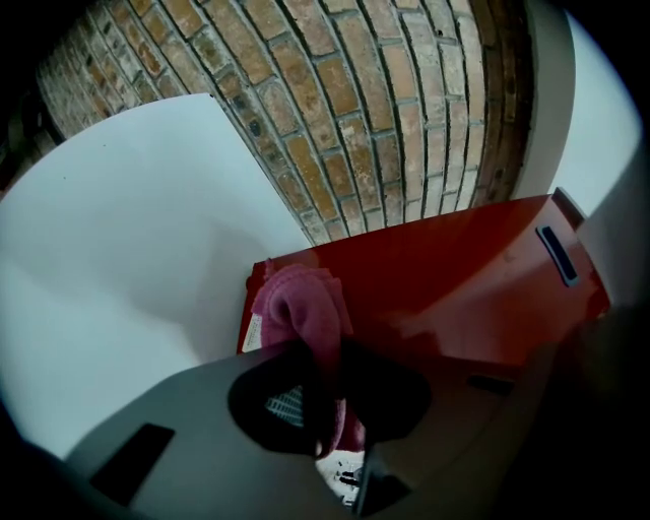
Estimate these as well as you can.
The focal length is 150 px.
[INFO] point (242, 147) depth from viewpoint: 24.2 cm
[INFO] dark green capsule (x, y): no dark green capsule in this image
[INFO] point (191, 297) distance to camera: 12.8 cm
